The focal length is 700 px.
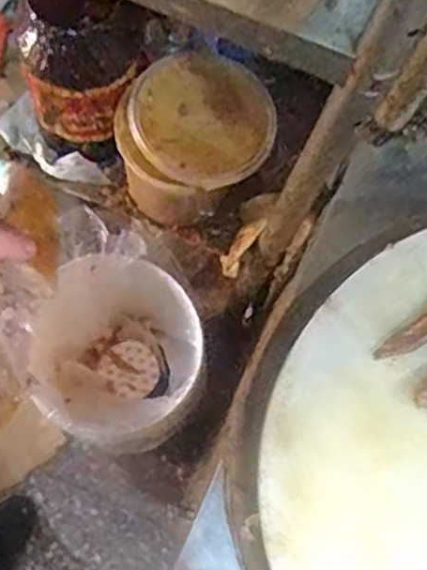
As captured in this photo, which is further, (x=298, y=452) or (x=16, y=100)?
(x=16, y=100)

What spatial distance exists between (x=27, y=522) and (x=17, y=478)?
0.300 ft

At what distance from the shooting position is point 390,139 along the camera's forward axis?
0.77 metres

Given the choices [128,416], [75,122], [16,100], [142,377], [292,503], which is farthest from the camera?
[142,377]

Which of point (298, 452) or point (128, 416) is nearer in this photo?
point (298, 452)

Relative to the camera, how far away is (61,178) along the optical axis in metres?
0.94

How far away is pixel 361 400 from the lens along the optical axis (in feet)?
1.88

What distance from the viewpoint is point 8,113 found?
0.96 metres

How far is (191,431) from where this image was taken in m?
1.38

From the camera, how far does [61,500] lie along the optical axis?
1.30 m

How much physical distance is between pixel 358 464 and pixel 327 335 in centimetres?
10.7

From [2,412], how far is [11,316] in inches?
2.99

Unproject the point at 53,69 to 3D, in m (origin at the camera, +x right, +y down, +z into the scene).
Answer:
(-0.182, -0.240, 0.808)

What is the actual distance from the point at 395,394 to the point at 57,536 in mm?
932

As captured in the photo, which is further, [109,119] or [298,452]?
[109,119]

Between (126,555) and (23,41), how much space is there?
3.118 feet

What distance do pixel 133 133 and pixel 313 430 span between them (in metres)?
0.44

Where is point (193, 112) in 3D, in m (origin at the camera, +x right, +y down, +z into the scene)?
(-0.025, -0.202, 0.858)

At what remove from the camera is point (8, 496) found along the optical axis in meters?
1.28

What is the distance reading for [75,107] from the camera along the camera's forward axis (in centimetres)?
84.9

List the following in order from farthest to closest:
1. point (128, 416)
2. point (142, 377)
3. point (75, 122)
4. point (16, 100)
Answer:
1. point (142, 377)
2. point (128, 416)
3. point (16, 100)
4. point (75, 122)

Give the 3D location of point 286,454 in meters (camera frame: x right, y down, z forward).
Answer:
(0.058, 0.135, 0.551)

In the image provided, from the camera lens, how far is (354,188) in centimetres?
75.0
